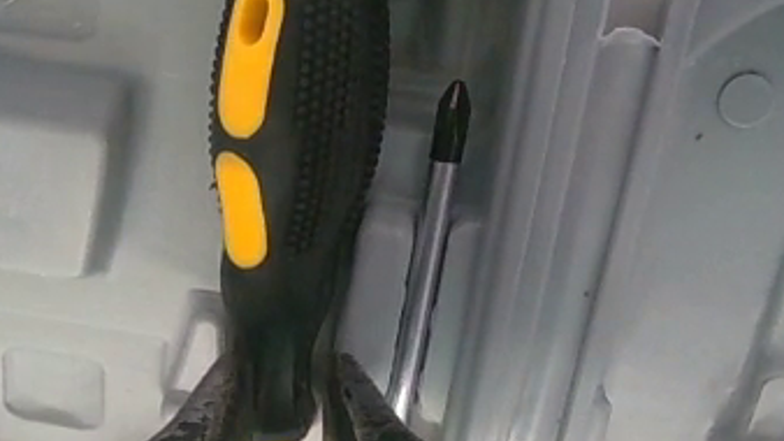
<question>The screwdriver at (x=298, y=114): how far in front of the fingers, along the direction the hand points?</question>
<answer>0.016 meters</answer>
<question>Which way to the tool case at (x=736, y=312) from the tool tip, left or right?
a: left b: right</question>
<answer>b</answer>
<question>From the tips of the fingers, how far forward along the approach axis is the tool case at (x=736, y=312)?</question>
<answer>0.006 meters</answer>
